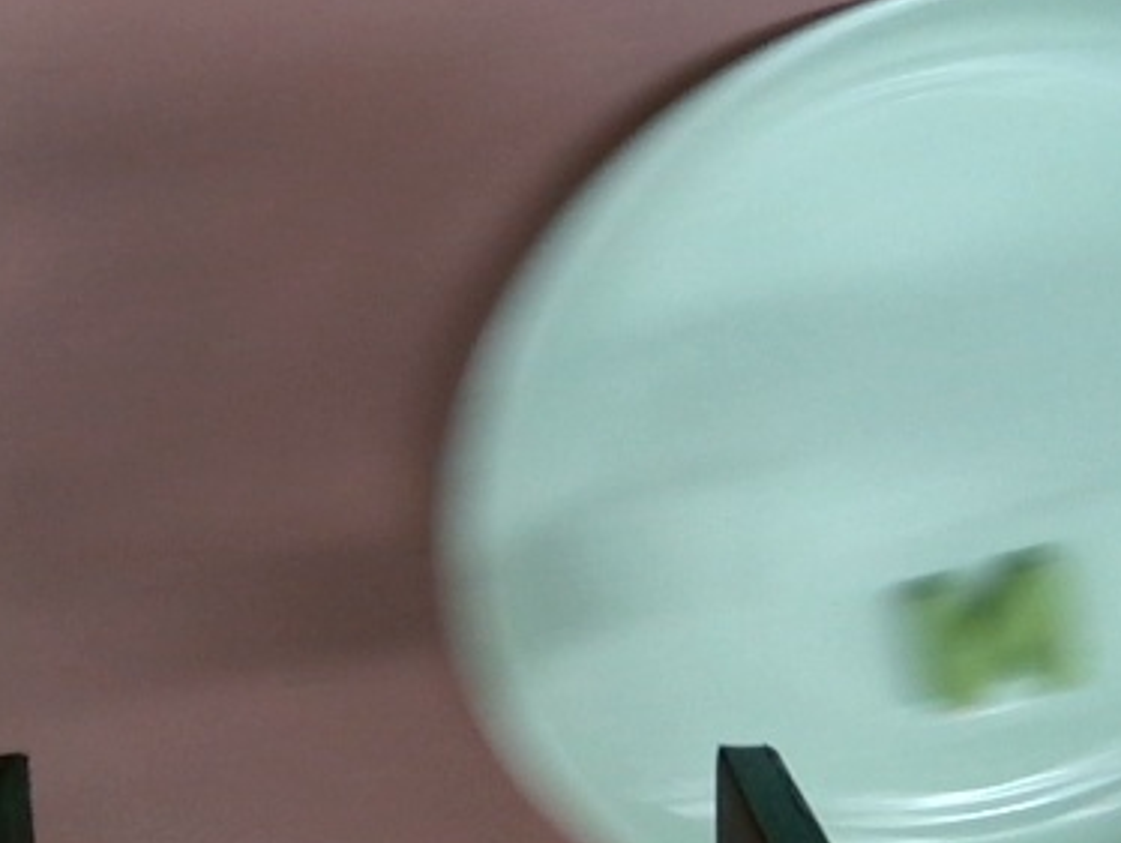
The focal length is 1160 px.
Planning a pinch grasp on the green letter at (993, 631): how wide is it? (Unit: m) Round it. About 0.04 meters across.
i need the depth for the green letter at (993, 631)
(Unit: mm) Roughly 238 millimeters.
